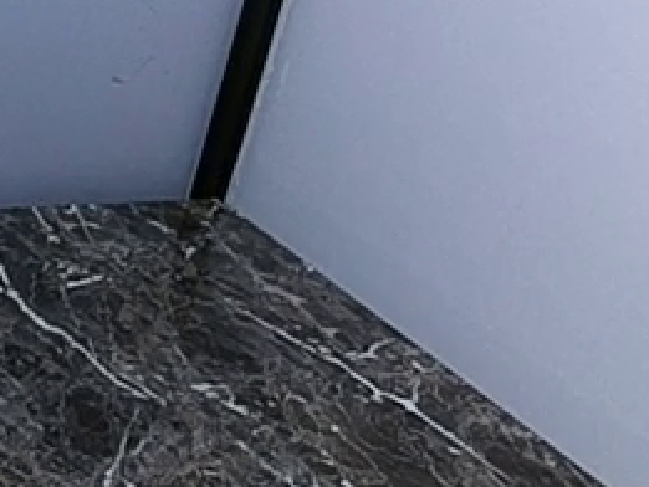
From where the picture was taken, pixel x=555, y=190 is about 70.1 cm away.
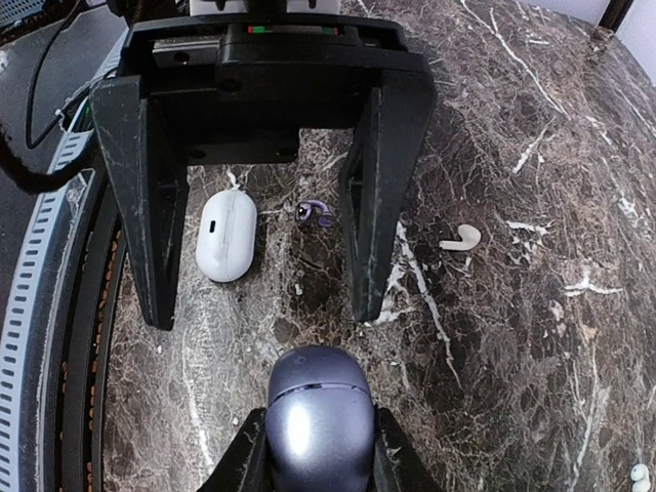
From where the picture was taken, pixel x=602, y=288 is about 22.4 cm away.
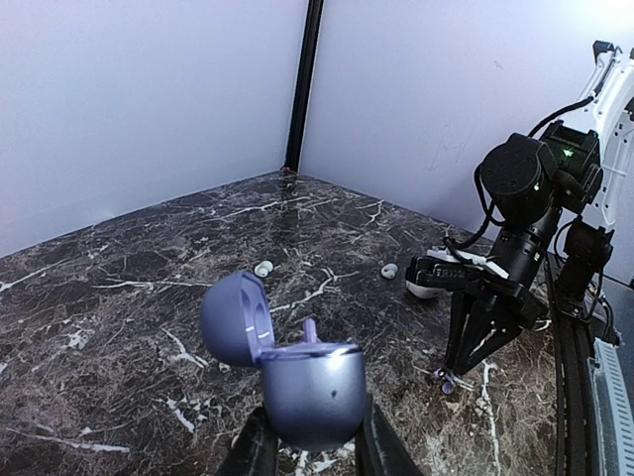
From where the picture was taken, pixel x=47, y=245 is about 41.3 cm away.
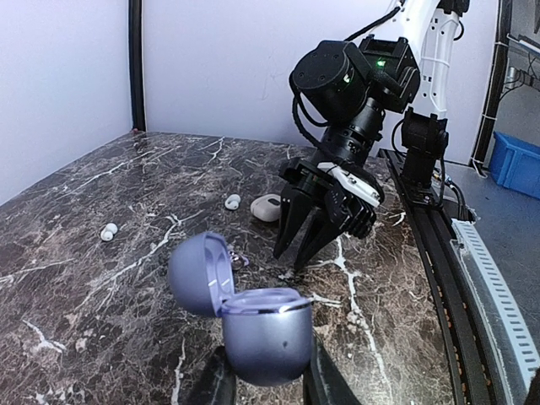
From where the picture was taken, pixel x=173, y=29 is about 69.5 cm away.
